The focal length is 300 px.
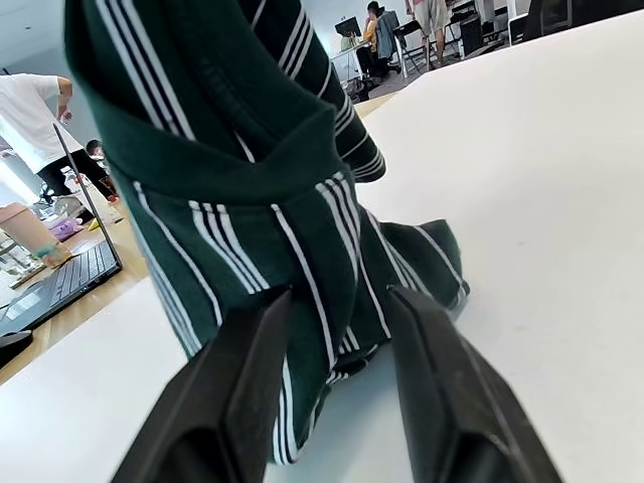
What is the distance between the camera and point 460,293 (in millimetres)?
181

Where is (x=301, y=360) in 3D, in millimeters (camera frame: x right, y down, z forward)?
(-10, 36, 113)

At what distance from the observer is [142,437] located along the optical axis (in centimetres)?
5.4

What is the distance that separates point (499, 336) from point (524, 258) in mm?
60

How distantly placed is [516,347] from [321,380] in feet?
0.319

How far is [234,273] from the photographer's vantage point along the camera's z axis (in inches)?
4.09

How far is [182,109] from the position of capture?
3.23 inches

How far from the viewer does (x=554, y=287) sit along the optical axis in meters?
0.163

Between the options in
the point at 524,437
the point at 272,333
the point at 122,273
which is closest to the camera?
the point at 524,437

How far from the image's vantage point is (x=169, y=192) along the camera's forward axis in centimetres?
8.7

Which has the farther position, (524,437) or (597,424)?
(597,424)

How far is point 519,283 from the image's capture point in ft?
0.571

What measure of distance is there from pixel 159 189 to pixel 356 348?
0.104m

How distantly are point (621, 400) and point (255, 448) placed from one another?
0.447ft

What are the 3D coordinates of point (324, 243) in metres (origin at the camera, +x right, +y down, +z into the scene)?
(-0.001, -0.007, 0.107)

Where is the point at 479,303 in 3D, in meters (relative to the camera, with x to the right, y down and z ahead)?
(0.086, 0.023, 0.174)

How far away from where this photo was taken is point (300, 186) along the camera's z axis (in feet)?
0.330

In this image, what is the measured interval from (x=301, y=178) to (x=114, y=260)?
2.126ft

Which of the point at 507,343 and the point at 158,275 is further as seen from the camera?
the point at 507,343

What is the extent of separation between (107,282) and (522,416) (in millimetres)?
660

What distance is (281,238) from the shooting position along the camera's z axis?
10.1 cm

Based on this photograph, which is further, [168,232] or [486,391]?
[168,232]

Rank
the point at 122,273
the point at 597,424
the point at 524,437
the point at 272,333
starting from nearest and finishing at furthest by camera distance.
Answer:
the point at 524,437
the point at 272,333
the point at 597,424
the point at 122,273
